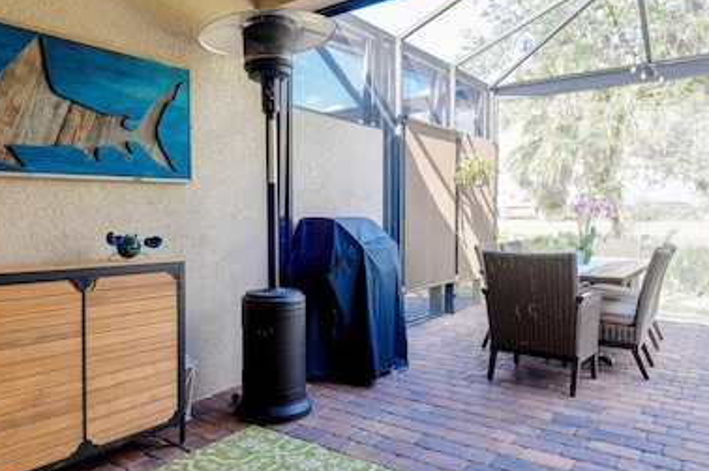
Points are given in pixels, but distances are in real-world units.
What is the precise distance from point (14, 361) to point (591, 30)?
6452 millimetres

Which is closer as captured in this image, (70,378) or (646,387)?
(70,378)

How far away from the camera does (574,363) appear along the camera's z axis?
343 centimetres

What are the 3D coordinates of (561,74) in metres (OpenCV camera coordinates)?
(2.51, -2.00, 6.43)

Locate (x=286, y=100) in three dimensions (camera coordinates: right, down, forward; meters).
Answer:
(-0.53, -1.01, 3.67)

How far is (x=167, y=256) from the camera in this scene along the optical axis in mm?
2926

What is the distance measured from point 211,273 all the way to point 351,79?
2334 millimetres

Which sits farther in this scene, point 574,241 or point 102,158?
point 574,241

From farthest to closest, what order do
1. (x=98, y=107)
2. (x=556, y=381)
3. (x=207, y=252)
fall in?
(x=556, y=381) > (x=207, y=252) > (x=98, y=107)

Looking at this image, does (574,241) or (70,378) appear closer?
(70,378)

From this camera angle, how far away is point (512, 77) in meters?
6.70

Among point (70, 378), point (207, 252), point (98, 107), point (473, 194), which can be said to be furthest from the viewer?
point (473, 194)

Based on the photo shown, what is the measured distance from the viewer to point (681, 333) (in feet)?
17.7

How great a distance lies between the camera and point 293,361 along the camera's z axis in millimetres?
2903

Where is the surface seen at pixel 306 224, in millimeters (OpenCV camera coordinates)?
(-379, -85, 3704)

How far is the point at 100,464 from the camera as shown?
2.27 metres

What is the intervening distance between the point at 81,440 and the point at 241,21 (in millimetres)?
2196

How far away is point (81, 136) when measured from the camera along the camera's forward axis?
2432 mm

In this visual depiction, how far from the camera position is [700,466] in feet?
8.27

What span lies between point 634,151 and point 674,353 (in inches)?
162

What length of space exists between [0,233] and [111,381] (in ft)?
2.84

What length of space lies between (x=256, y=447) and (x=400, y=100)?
3726mm

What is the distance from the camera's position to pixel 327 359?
3.67 metres
